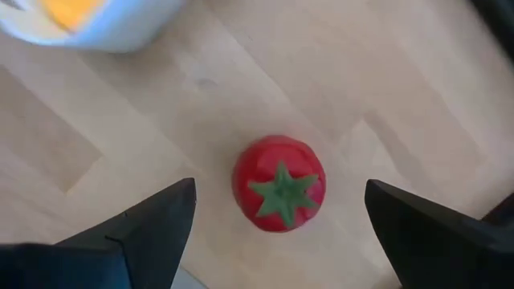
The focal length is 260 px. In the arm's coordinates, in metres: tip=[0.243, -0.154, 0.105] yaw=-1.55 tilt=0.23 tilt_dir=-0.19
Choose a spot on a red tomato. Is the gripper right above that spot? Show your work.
Red tomato: at (279, 184)
Spot straight below the gripper: (270, 161)
Gap right in the picture ≈ 0.006 m
Gap up in the picture ≈ -0.013 m
Picture right, in the arm's axes = (cos(yaw), sin(yaw)) = (cos(-1.55), sin(-1.55)) = (0.021, -1.000)
Picture up, in the arm's axes = (-sin(yaw), cos(yaw)) = (1.000, 0.021)
Move = gap right × picture right + gap up × picture up = 0.006 × (0.021, -1.000) + (-0.013) × (1.000, 0.021) = (-0.013, -0.006) m
Goal = tip + move = (0.243, -0.154) + (-0.013, -0.006) = (0.230, -0.160) m
Length of the move = √((-0.013)² + (-0.006)²) = 0.014 m
Lined up (within 0.02 m)? 0.014 < 0.02, so yes
